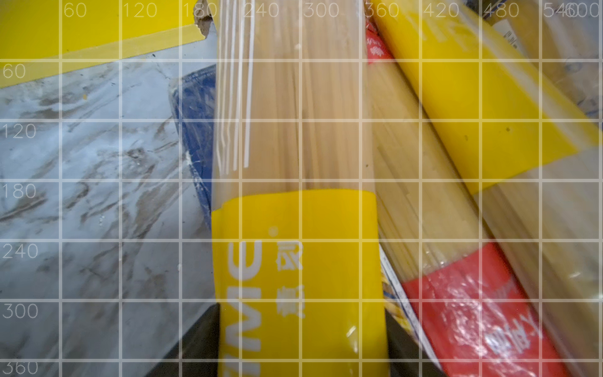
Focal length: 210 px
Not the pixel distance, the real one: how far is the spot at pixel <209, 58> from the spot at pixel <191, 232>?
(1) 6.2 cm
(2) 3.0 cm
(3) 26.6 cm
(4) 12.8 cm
(4)
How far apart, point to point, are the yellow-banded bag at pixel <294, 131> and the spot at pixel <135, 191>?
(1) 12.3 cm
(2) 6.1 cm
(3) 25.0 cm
(1)
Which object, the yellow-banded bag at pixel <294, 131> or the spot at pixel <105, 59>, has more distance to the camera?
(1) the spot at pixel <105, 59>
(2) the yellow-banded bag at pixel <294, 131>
(1)
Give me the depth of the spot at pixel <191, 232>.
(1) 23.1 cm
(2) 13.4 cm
(2)
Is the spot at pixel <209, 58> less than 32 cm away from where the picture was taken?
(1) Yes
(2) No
(1)
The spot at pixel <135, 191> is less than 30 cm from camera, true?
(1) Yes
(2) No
(1)
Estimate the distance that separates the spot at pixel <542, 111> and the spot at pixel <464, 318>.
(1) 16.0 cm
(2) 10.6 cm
(2)
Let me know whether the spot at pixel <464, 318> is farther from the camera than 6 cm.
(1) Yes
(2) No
(1)
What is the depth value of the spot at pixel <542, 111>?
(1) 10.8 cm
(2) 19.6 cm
(1)
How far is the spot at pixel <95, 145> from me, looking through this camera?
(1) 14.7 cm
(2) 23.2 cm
(1)
